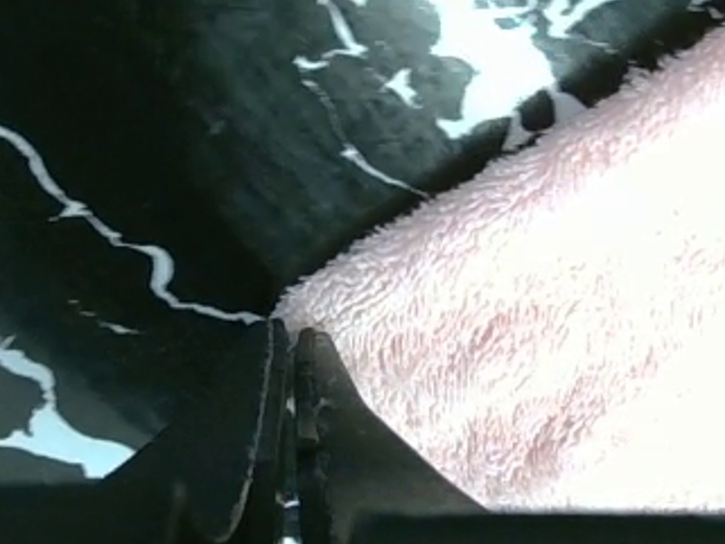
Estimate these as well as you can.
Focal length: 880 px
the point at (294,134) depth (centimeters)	13.8
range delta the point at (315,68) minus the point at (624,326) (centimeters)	-3.4
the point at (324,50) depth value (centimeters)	13.3
